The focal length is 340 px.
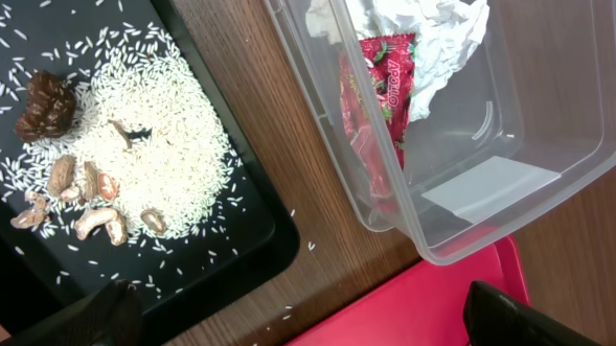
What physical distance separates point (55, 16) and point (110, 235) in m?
0.148

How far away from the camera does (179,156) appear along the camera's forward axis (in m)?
0.248

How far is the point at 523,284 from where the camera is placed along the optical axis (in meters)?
0.362

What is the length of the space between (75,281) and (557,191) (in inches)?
13.73

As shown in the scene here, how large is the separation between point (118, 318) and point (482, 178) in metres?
0.282

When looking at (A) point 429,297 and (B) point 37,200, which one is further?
(A) point 429,297

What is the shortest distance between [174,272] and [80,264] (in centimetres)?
6.5

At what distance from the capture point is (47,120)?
7.84 inches

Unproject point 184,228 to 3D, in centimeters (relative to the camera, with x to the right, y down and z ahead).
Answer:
(-9.5, 4.3, 25.9)

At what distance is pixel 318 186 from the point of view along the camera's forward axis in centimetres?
29.0

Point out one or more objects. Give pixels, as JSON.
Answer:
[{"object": "red wrapper", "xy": [380, 94]}]

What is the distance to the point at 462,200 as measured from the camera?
0.264 m

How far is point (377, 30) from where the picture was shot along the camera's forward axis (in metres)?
0.256

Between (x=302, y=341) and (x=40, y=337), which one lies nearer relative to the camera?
(x=40, y=337)

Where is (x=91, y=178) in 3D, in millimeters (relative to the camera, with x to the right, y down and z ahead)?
(-149, 4, 230)

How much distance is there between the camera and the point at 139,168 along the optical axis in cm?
24.1

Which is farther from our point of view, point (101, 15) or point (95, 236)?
point (95, 236)

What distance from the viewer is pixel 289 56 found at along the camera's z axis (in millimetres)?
262
